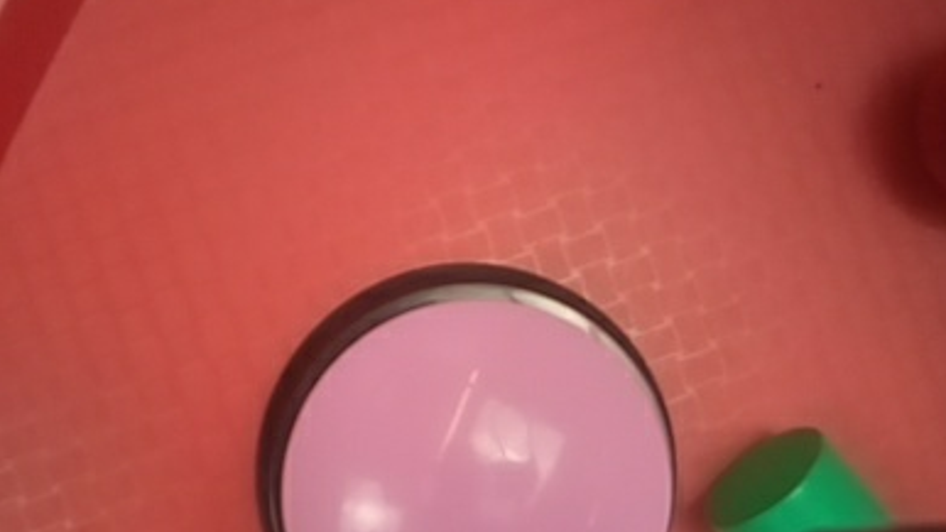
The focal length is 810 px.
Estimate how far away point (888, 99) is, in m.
0.18
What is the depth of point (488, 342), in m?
0.14
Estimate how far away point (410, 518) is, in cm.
14.2
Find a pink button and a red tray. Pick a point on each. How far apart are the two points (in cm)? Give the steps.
Pink button: at (471, 518), depth: about 14.3 cm
Red tray: at (297, 38), depth: about 17.0 cm
Difference in the image plane: about 10.3 cm
Depth difference = 17.0 - 14.3 = 2.7 cm
Straight-line distance = sqrt(difference in the image plane^2 + depth difference^2) = sqrt(10.3^2 + 2.7^2) = 10.6 cm
